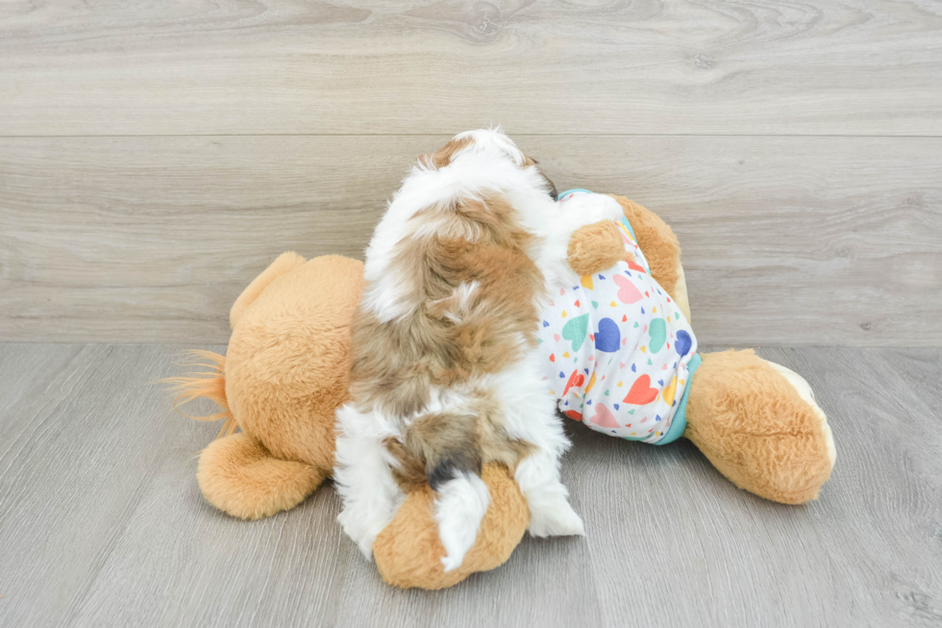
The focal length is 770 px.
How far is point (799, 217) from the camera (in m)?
0.619
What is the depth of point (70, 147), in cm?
62.2
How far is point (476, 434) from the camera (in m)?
0.424
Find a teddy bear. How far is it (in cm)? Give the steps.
Location: (315, 367)
Endpoints: (181, 401), (805, 382)
Size in pixels = sqrt((805 - 181)**2 + (401 - 382)**2) = 624 px
Real size ~ 40.0 cm
Depth = focal length * real size / size in pixels = 770 * 40.0 / 624 = 49.4 cm
